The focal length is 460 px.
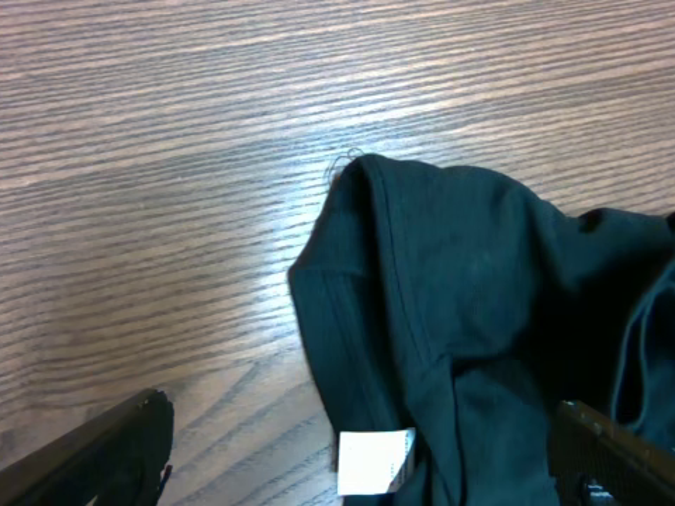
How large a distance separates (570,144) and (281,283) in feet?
0.517

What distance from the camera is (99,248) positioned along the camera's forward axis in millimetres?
186

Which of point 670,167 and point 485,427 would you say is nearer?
point 485,427

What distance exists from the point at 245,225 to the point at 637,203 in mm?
197

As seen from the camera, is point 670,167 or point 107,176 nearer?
point 107,176

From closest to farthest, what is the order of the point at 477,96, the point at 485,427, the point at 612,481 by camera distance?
the point at 612,481, the point at 485,427, the point at 477,96

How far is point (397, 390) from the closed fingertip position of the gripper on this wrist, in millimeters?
97

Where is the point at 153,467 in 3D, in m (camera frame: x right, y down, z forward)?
(-0.036, 0.042, 0.090)

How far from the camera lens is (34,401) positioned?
0.180 m

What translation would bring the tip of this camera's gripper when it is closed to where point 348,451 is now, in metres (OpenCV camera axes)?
(0.000, 0.049, 0.094)

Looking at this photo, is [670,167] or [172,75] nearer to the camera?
[172,75]

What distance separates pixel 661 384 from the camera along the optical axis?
7.71 inches

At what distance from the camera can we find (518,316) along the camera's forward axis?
0.596 ft

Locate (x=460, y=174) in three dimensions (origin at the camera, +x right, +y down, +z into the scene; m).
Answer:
(0.049, -0.031, 0.180)

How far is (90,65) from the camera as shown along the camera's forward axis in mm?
188

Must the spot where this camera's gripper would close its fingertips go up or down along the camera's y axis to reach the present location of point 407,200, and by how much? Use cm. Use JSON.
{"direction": "up", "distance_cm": 5.4}

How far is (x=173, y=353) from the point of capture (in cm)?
18.9

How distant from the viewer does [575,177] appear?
222mm

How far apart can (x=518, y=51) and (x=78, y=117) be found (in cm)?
20.0

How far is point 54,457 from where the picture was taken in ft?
0.216

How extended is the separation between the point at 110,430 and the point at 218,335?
0.117 meters

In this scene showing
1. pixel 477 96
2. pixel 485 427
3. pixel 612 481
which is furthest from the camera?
pixel 477 96

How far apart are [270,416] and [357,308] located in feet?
0.194

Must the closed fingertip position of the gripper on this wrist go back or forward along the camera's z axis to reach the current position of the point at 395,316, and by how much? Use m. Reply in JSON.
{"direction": "forward", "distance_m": 0.079}

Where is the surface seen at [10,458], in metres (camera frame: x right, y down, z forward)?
(-0.123, 0.078, 0.178)

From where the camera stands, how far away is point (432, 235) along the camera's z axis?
0.174 metres

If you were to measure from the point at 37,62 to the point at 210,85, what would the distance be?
0.214ft
